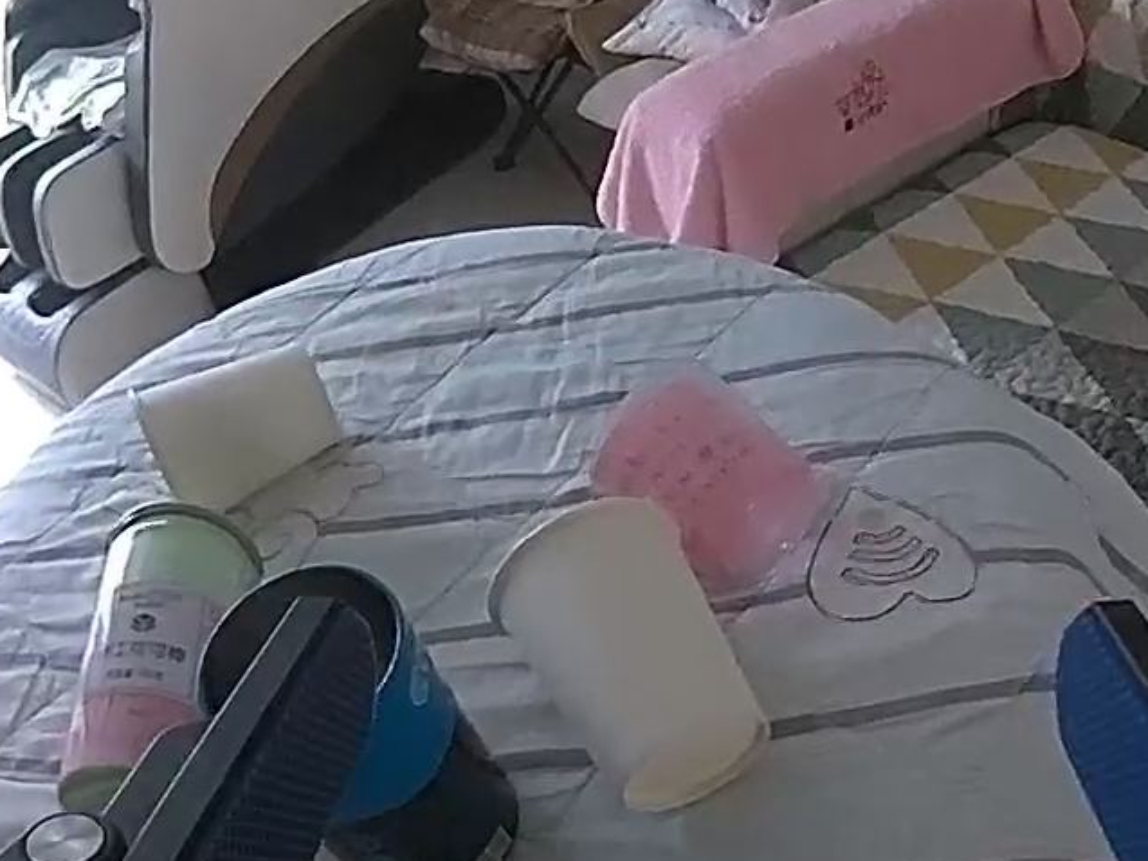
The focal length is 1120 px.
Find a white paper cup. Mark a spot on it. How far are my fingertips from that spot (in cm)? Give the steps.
Where the fingertips would meet: pixel (720, 638), depth: about 12.9 cm
White paper cup: pixel (604, 606), depth: about 34.8 cm
Forward = object depth - fingertip depth = 34.8 - 12.9 = 21.9 cm
Right of the fingertips: about -3.5 cm
Down from the fingertips: about 5.1 cm
Total distance = sqrt(forward^2 + right^2 + down^2) = sqrt(21.9^2 + (-3.5)^2 + 5.1^2) = 22.8 cm
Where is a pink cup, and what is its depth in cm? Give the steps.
Pixel: (685, 444)
Edge pixels: (626, 406), (788, 552)
Size in pixels = sqrt((788 - 626)^2 + (552 - 406)^2) = 218 px
Real size: about 8.2 cm
Distance from the camera = focal length * real size / size in pixels = 1120 * 8.2 / 218 = 42.1 cm
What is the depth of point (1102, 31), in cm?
126.6
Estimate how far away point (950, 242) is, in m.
1.16
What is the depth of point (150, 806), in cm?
8.0
